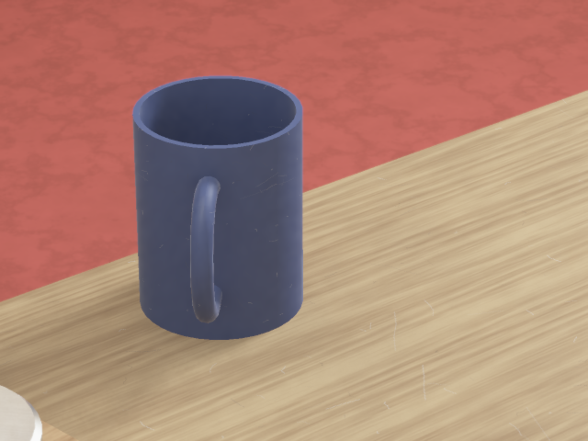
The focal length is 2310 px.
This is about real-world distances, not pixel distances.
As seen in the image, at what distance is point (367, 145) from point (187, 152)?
196.9 centimetres

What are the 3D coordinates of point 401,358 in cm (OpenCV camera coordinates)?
(4.8, 6.2, 103.2)

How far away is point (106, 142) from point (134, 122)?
1958mm

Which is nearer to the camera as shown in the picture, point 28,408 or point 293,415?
point 28,408

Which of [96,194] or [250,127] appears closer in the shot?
[250,127]

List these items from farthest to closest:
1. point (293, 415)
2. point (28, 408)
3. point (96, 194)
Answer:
1. point (96, 194)
2. point (293, 415)
3. point (28, 408)

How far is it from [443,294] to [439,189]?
0.352ft

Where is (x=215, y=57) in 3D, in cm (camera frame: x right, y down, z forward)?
(-10.9, -22.7, 321.4)

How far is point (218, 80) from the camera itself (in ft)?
3.499

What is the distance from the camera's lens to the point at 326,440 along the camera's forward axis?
38.35 inches

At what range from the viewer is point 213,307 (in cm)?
100.4

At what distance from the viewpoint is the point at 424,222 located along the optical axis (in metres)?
1.146

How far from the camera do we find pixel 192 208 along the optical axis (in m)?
0.992

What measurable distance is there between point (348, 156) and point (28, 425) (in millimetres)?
2212

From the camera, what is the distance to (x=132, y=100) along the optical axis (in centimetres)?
308.9

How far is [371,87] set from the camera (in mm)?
3124

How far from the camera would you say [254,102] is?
1068mm
